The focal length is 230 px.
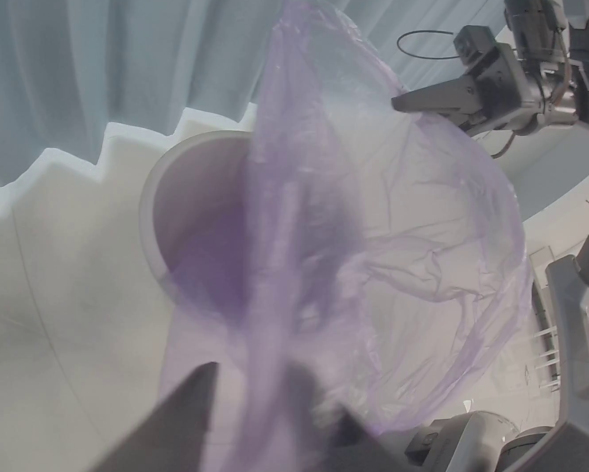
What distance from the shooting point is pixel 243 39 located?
1.347 feet

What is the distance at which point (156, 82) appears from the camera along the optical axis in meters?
0.350

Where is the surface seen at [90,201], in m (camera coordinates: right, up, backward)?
(-0.381, 0.072, -0.322)

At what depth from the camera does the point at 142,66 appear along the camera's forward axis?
1.035ft

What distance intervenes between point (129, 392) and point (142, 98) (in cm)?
55.3

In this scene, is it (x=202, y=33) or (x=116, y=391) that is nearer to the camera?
(x=116, y=391)

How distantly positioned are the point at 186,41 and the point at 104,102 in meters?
0.217

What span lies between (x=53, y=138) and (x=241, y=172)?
41.2cm

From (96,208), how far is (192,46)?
1.228ft

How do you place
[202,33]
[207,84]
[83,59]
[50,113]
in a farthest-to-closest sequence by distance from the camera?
1. [207,84]
2. [202,33]
3. [50,113]
4. [83,59]

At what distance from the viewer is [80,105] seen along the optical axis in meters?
0.227

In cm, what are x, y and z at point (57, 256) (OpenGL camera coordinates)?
(-38.7, -3.1, -25.0)

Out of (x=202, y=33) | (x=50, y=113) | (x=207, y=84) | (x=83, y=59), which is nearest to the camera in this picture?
(x=83, y=59)

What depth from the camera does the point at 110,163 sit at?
0.377 meters

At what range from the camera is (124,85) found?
0.335 m

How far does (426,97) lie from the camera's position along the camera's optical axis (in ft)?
0.512

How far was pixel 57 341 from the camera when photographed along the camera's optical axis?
20.2cm

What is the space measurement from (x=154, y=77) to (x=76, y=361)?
0.525 metres

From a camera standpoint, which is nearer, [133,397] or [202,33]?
[133,397]

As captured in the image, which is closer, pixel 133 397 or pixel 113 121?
pixel 133 397

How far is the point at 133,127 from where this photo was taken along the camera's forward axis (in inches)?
16.57

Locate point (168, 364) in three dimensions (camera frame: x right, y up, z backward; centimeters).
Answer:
(-18.1, -19.5, -27.6)

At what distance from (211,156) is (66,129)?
33.1 centimetres
